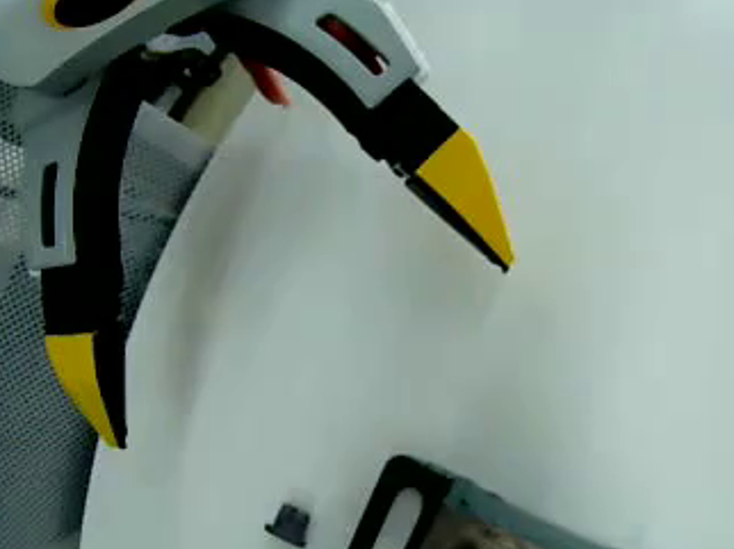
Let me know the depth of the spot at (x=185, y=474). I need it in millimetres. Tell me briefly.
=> The camera is 211 mm from the spot at (x=185, y=474).
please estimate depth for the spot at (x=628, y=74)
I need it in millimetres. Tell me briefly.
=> About 215 mm.
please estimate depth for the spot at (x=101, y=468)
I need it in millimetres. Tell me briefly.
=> Its depth is about 230 mm.
